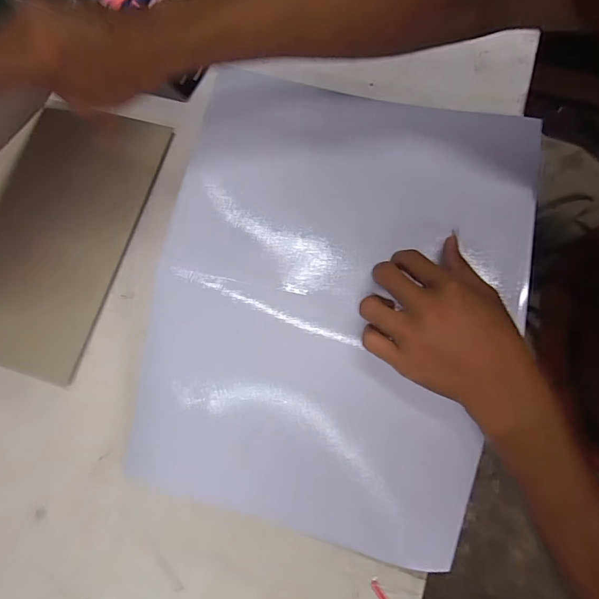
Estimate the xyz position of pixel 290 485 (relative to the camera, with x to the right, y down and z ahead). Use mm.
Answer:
(-8, 179, 403)

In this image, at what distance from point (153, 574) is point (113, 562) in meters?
0.039

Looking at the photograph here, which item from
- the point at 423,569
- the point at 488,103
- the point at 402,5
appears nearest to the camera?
the point at 402,5

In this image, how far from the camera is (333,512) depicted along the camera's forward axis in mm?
392

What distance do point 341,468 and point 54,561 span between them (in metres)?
0.277

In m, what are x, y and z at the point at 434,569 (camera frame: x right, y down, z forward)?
(0.119, 0.233, 0.363)

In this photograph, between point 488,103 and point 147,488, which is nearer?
point 147,488

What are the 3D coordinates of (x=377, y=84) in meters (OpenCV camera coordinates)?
(0.096, -0.263, 0.467)

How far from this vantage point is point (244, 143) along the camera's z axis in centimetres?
38.5

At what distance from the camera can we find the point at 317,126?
0.382 metres

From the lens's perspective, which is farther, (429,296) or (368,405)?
(368,405)

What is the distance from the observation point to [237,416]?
1.419ft

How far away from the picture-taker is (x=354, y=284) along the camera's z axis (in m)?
0.426

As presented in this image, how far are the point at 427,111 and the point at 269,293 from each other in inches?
9.63

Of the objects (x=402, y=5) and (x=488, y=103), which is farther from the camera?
(x=488, y=103)

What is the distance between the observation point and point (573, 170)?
1.584 ft

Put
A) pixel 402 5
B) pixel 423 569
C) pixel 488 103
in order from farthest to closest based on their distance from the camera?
1. pixel 488 103
2. pixel 423 569
3. pixel 402 5

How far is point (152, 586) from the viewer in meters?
0.382

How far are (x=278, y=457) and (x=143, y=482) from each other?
0.129m

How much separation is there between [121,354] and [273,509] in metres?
0.219

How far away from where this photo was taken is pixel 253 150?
1.265 ft

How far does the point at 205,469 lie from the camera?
40.5cm

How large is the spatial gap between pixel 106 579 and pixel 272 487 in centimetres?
16.7
